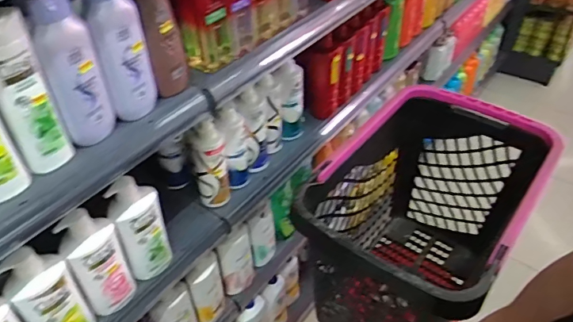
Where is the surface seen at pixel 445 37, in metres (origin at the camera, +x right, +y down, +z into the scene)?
(0.697, -0.541, 1.995)

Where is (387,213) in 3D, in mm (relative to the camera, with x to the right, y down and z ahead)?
(304, 160, 1382)

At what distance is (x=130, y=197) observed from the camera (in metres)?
0.78

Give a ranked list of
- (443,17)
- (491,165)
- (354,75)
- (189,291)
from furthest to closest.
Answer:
(443,17) → (354,75) → (491,165) → (189,291)

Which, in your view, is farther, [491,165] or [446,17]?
[446,17]

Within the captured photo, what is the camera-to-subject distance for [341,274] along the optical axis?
3.056 ft

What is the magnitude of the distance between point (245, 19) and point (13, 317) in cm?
62.9

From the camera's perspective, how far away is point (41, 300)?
0.66 metres

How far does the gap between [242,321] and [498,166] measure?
2.653 feet

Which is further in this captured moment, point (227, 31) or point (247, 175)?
point (247, 175)

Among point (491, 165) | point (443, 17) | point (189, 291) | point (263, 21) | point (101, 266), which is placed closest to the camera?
point (101, 266)

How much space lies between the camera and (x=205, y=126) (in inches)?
36.29

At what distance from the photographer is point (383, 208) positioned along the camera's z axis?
1.35 metres

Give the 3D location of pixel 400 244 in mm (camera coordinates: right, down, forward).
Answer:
(340, 250, 1366)

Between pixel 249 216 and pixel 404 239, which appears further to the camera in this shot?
pixel 404 239

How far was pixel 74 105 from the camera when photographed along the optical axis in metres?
0.61

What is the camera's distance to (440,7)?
1914mm

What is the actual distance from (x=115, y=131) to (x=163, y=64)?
13.9cm

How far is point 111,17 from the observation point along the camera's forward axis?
612 mm

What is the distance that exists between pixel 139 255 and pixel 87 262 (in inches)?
4.72

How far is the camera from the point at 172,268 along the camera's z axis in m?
0.90

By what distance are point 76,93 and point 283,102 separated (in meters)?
0.61

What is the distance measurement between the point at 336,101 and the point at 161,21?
715 mm
